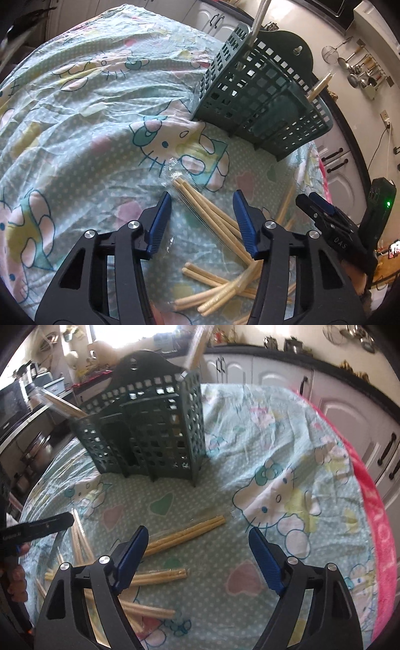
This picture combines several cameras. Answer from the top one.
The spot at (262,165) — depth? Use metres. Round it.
0.21

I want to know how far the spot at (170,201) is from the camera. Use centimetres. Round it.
11

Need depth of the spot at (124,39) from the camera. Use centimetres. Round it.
18

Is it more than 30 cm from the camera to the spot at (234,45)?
no

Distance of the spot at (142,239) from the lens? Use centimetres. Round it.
7

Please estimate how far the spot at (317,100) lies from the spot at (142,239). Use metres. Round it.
0.29

